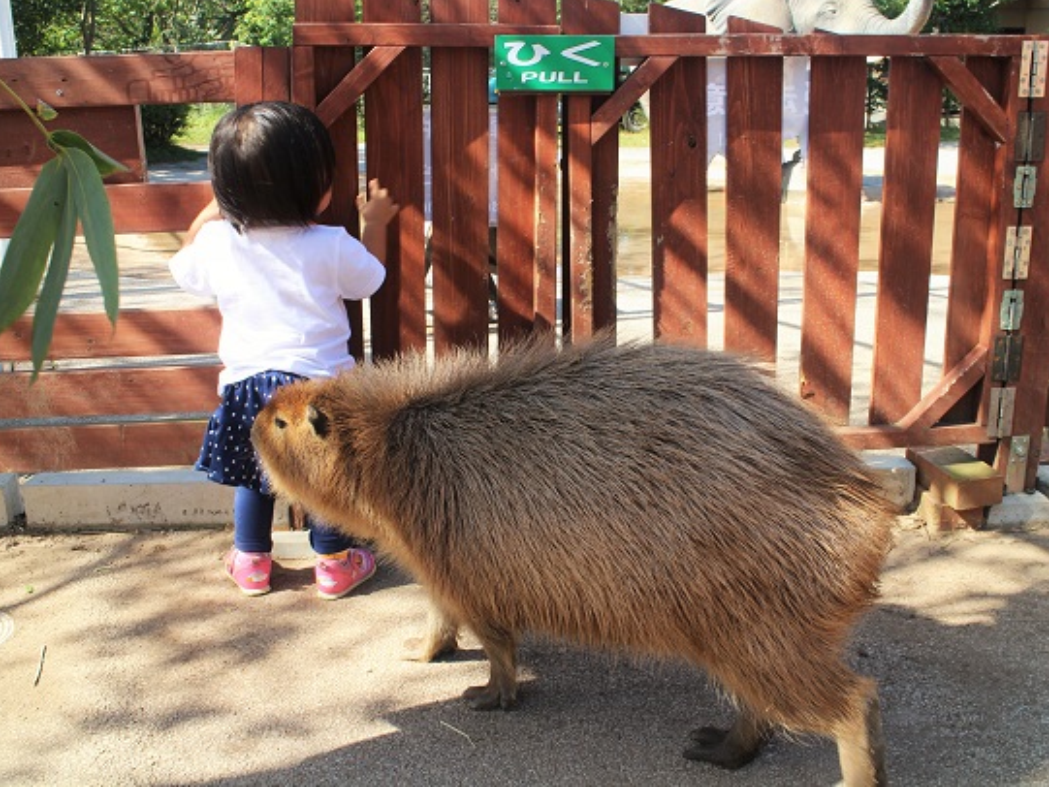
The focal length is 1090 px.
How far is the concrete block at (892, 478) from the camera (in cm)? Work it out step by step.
Edges: (871, 451), (908, 510)
True size ≈ 27.6 cm
Size in pixels = sqrt((908 - 871)^2 + (510 - 451)^2) = 70 px
Depth = focal length * true size / size in pixels = 1090 * 27.6 / 70 = 429.8 cm
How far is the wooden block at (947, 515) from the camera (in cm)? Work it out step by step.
Edges: (917, 508), (981, 528)
True size ≈ 25.8 cm
Size in pixels = sqrt((981 - 917)^2 + (528 - 508)^2) = 67 px
Depth = focal length * true size / size in pixels = 1090 * 25.8 / 67 = 419.7 cm
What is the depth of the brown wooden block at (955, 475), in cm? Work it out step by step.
Edges: (907, 451), (999, 503)
True size ≈ 39.9 cm
Size in pixels = sqrt((999 - 907)^2 + (503 - 451)^2) = 106 px
Depth = focal length * true size / size in pixels = 1090 * 39.9 / 106 = 410.3 cm
